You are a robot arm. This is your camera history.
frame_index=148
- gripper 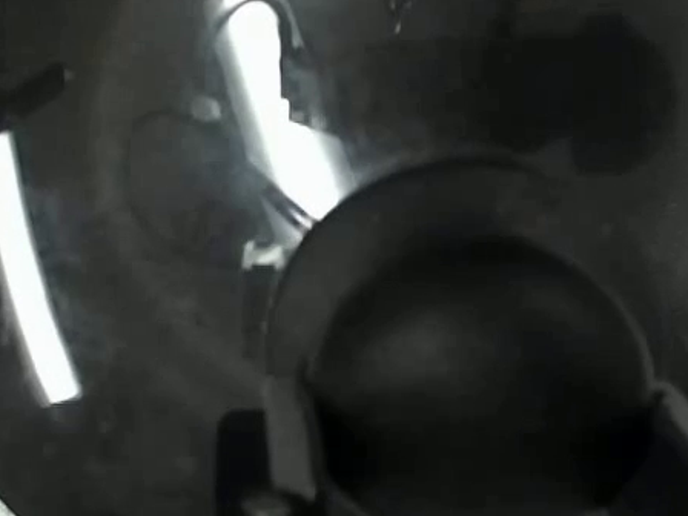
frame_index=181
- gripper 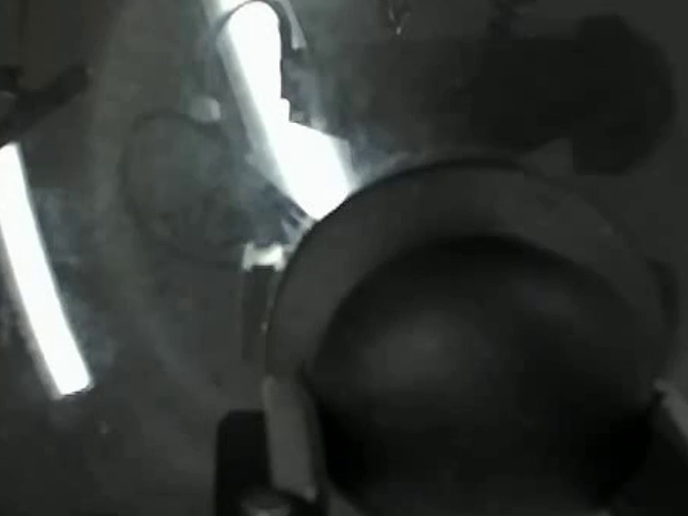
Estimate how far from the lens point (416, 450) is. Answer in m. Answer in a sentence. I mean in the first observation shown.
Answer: The range from the camera to point (416, 450) is 0.154 metres.
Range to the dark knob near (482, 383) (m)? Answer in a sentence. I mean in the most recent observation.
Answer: From where the picture was taken, the dark knob near (482, 383) is about 0.151 metres away.
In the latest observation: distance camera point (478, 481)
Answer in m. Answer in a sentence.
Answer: From where the picture was taken, point (478, 481) is about 0.152 metres away.
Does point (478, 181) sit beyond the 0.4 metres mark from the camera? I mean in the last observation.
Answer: No.
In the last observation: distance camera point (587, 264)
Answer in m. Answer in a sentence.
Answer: The camera is separated from point (587, 264) by 0.158 metres.
